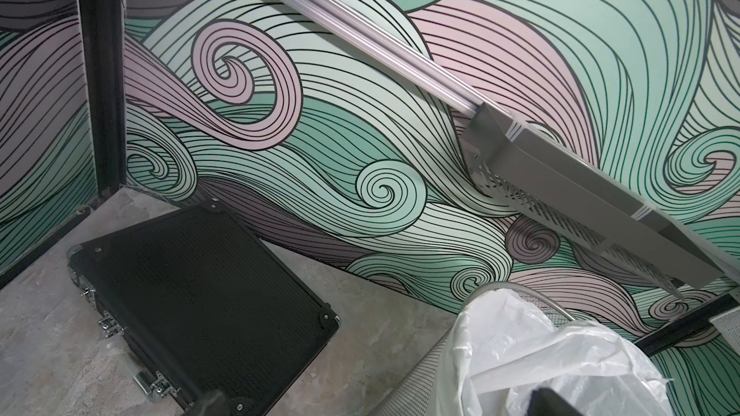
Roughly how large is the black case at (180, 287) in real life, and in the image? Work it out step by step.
Actual span ≈ 30.0 cm
Endpoints: (119, 230), (288, 389)
Span in pixels = sqrt((288 - 119)^2 + (389 - 230)^2) = 232 px
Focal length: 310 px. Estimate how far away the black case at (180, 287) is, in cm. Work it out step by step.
Depth = focal length * actual span / span in pixels = 310 * 30.0 / 232 = 40.1 cm
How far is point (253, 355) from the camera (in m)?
0.38
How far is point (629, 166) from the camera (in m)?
0.51
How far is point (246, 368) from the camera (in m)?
0.37
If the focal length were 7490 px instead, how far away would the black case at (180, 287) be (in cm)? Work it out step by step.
Depth = focal length * actual span / span in pixels = 7490 * 30.0 / 232 = 968.5 cm
